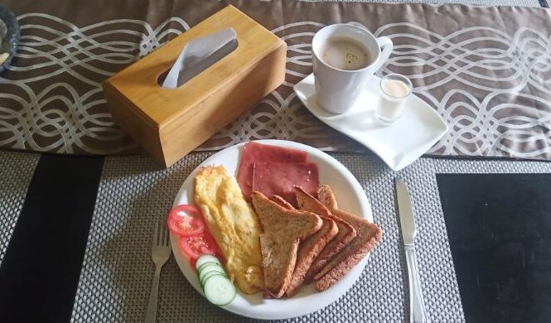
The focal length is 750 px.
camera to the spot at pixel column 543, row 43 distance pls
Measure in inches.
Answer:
The depth is 47.7 in.
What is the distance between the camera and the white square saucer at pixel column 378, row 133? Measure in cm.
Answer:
I'd estimate 106.6 cm.
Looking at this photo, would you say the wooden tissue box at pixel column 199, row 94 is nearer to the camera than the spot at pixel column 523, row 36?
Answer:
yes
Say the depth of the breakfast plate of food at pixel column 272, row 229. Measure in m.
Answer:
I'd estimate 0.927 m.
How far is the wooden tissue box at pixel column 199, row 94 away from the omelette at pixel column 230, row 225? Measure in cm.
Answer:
Around 18.9 cm, point to point.
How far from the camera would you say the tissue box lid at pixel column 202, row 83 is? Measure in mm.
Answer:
Roughly 1014 mm.
